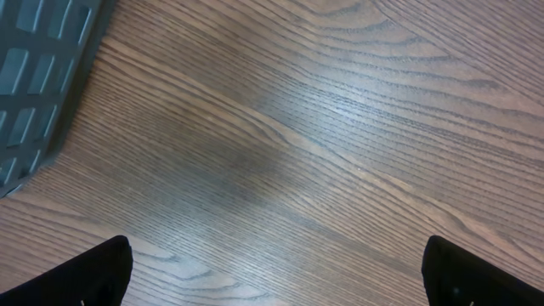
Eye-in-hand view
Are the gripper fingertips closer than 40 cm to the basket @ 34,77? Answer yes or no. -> yes
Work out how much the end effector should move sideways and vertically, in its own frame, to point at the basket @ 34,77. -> left by 13.9 cm and up by 4.2 cm
